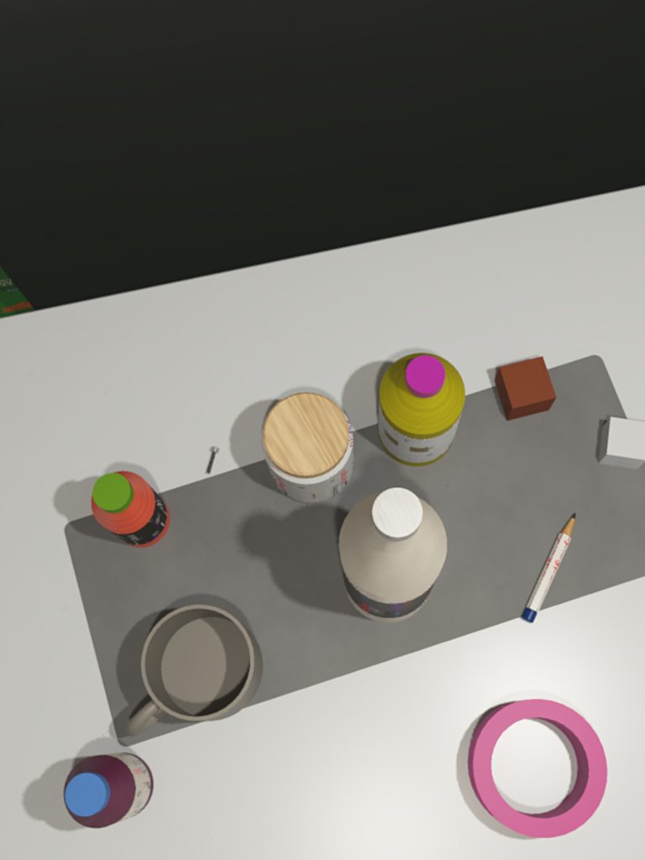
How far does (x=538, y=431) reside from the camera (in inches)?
37.96

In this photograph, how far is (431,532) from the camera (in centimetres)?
72.7

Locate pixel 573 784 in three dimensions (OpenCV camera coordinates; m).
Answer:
(0.207, 0.292, 0.885)

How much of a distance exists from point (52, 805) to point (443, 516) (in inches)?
16.20

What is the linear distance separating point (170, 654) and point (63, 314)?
1.102 feet

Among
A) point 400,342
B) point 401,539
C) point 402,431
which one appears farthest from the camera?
point 400,342

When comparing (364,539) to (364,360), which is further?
(364,360)

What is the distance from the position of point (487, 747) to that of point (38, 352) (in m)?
0.535

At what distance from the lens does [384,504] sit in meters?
0.646

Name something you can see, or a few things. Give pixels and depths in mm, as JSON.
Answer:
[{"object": "pencil", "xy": [548, 573], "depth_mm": 920}, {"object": "bottle", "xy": [391, 554], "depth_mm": 702}]

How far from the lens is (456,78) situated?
3.839 feet

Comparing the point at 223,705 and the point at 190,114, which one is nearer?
the point at 223,705

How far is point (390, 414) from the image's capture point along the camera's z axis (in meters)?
0.855

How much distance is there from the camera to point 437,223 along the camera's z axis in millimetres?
1510

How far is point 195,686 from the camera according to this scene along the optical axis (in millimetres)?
913

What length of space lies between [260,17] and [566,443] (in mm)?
486

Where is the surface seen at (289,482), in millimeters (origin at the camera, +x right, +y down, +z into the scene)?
(-27, 43, 884)

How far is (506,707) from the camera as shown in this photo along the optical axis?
85.7 centimetres
